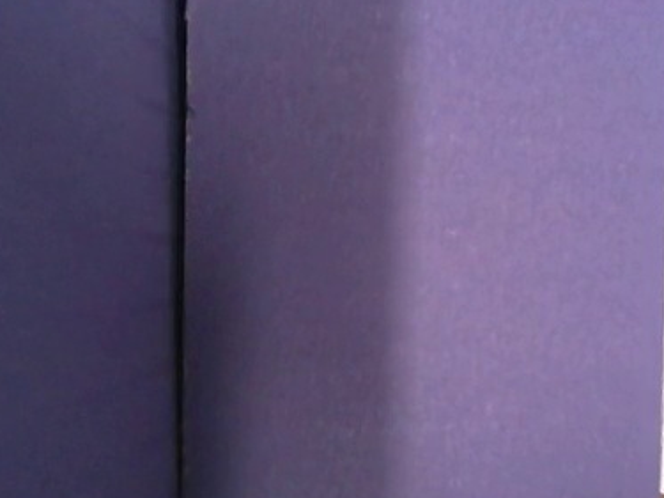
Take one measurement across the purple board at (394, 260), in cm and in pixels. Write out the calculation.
Real size: about 3.9 cm
Opposite edges: (186, 259), (662, 263)
Size in the image = sqrt((662 - 186)^2 + (263 - 259)^2) = 476 px
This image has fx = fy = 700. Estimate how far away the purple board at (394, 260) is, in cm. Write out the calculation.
Depth = focal length * real size / size in the image = 700 * 3.9 / 476 = 5.7 cm
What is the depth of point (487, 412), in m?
0.054
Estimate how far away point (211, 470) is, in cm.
5.4
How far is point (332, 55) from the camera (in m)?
0.053
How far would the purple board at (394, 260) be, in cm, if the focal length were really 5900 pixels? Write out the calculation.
Depth = focal length * real size / size in the image = 5900 * 3.9 / 476 = 48.3 cm
